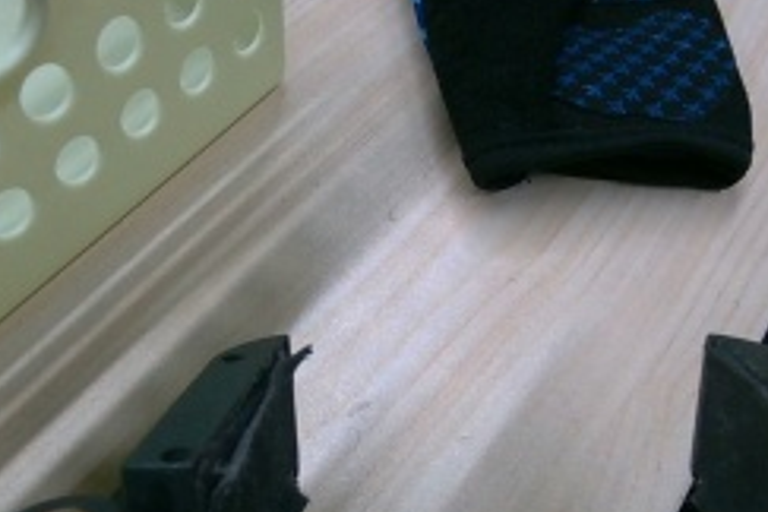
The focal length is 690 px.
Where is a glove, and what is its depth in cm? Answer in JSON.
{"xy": [573, 39], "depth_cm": 17.3}
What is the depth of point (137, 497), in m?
0.065
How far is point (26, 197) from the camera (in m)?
0.116
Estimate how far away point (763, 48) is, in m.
0.200
